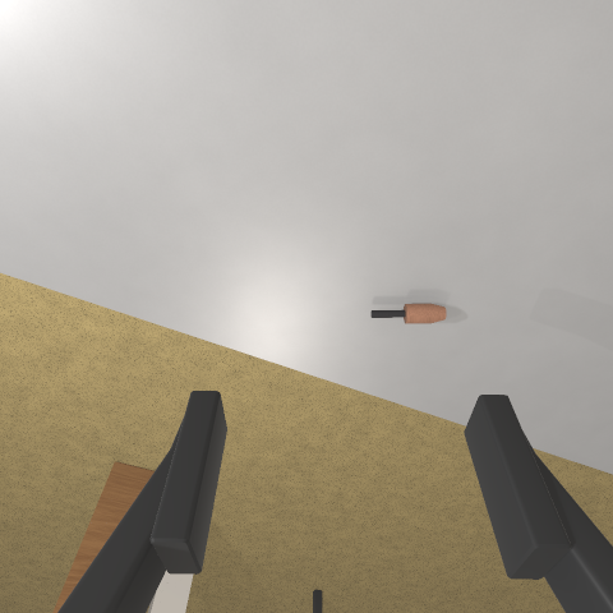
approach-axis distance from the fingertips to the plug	10cm
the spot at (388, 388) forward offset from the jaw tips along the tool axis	11cm
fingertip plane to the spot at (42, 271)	11cm
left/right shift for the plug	right 4cm
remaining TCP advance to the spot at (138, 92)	11cm
